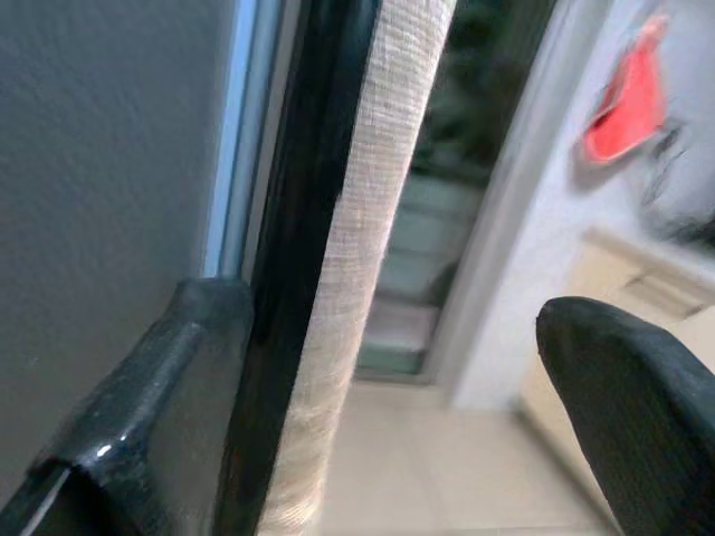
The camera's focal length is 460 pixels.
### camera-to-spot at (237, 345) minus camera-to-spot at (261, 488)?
Estimated -2.8 centimeters.

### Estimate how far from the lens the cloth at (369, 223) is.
Looks like 10.0 centimeters.

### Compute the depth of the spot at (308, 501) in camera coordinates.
It's 13.2 centimeters away.

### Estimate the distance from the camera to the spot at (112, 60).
It's roughly 8.2 centimeters from the lens.

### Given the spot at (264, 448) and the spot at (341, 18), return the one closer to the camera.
Pretty sure it's the spot at (341, 18).

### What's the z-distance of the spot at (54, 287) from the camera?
It's about 10.0 centimeters away.

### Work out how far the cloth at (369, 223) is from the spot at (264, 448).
Roughly 6.2 centimeters in a straight line.

